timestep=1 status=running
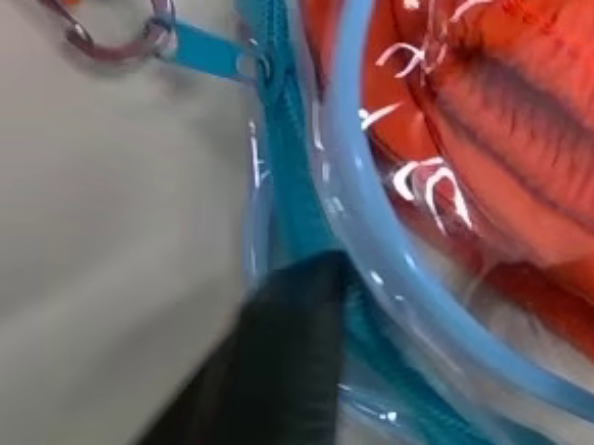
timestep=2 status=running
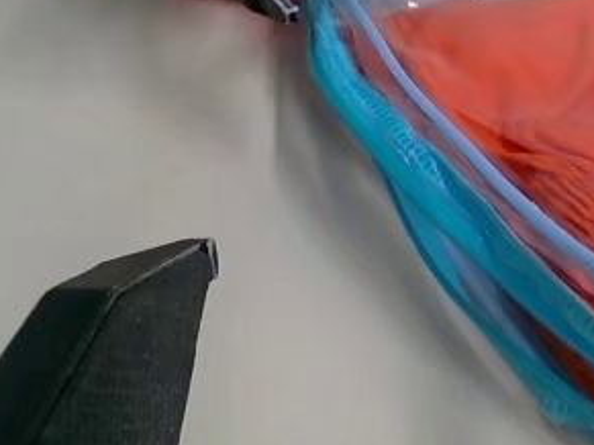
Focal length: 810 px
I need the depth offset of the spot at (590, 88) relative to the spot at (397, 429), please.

0.062 m behind.

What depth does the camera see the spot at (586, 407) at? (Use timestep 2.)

It's 0.193 m away.

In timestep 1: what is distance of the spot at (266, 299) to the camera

Its depth is about 0.083 m.

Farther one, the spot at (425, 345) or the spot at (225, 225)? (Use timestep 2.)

Probably the spot at (225, 225).

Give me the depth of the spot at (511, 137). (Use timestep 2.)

The spot at (511, 137) sits about 0.243 m away.

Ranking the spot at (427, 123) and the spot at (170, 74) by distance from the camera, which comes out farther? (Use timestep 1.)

The spot at (170, 74) is the more distant one.

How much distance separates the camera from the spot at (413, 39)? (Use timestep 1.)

Approximately 0.114 m.

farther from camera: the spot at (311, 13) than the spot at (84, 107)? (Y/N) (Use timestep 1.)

N

